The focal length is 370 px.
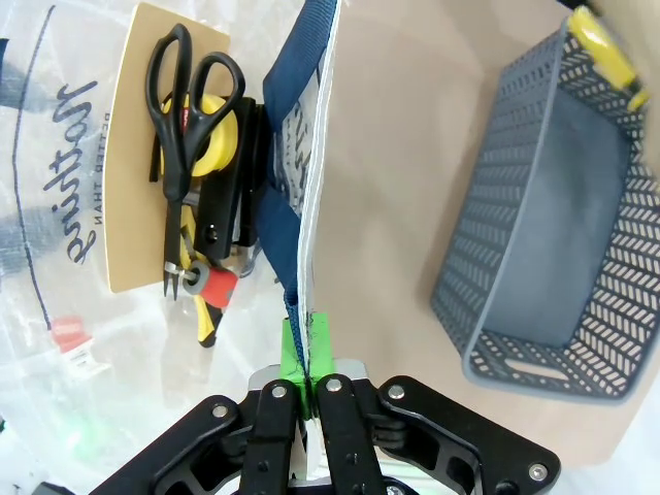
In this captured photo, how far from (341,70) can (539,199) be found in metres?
0.251

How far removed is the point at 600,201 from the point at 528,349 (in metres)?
0.199

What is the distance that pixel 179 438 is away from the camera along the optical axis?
0.084 metres

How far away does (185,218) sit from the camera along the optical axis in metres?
0.236

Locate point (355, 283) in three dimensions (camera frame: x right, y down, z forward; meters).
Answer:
(0.025, 0.028, 0.373)

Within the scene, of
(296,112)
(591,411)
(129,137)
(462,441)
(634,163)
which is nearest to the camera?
(462,441)

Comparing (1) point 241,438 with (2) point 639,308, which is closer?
(1) point 241,438

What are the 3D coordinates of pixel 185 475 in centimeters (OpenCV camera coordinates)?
(-3.7, 5.6, 7.8)

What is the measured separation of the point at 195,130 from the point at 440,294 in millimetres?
263

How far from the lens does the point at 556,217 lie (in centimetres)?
36.7

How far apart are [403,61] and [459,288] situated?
22.6 centimetres

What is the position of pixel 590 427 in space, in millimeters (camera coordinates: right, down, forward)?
(411, 273, 441)

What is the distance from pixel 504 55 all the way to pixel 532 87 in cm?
13.0

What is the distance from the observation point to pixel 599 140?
344mm

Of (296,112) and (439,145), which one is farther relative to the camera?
(439,145)

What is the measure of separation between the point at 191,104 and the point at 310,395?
6.86 inches

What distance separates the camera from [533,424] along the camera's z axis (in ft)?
1.398

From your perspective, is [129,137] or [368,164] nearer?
[129,137]

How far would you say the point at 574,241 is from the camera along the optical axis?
14.67 inches

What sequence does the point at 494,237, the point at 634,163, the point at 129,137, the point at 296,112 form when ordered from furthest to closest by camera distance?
the point at 634,163 > the point at 494,237 > the point at 129,137 > the point at 296,112

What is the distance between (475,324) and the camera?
0.812 ft

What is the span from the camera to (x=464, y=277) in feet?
0.975

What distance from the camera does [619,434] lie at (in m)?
0.455
